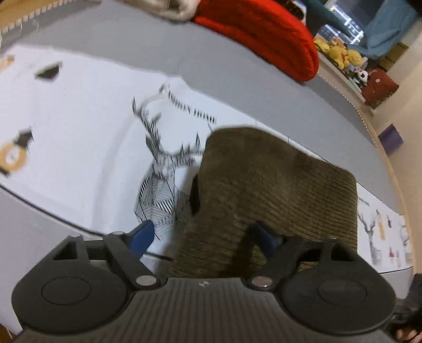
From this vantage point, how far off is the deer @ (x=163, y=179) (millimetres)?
259 millimetres
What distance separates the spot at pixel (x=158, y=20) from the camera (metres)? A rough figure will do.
0.54 metres
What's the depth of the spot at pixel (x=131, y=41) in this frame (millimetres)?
401 millimetres
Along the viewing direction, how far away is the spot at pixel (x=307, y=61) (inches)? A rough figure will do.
25 inches
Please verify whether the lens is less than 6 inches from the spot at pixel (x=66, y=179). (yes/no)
no
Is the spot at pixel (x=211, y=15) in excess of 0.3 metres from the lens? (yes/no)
yes
